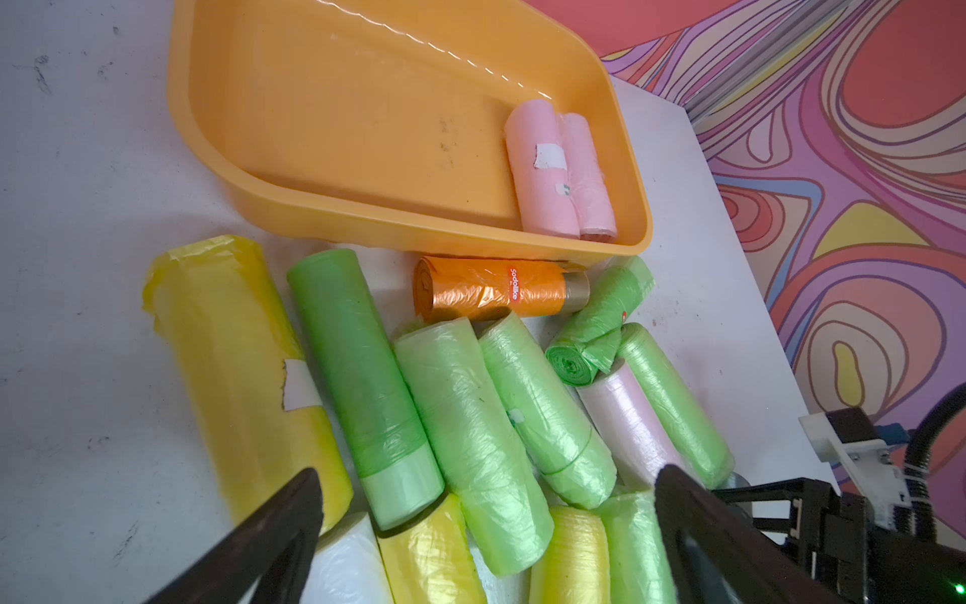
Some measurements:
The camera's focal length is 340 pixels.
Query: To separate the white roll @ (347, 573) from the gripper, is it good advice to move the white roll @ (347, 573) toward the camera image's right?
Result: no
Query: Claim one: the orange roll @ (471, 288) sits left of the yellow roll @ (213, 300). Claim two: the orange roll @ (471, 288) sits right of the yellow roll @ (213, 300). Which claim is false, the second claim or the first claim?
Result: the first claim
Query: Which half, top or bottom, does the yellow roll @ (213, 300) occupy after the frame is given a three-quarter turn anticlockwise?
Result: top
